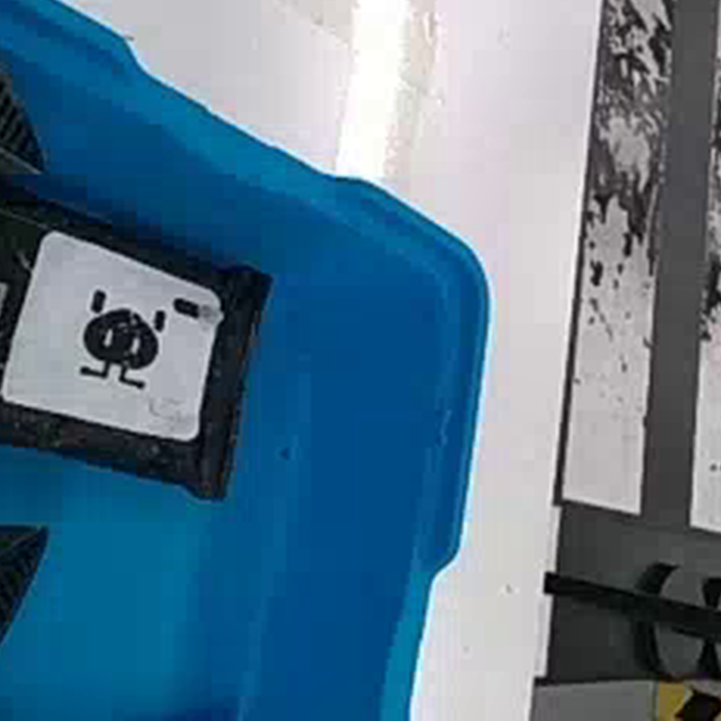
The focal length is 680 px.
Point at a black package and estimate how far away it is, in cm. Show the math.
Position in the image: (51, 337)
Opposite edges: (27, 444), (72, 212)
Span in pixels = sqrt((72 - 27)^2 + (444 - 212)^2) = 236 px
Physical span: about 7.6 cm
Distance = focal length * physical span / span in pixels = 680 * 7.6 / 236 = 21.9 cm
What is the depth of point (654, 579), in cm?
193.8
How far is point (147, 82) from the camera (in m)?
0.19
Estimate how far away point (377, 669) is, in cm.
23.8
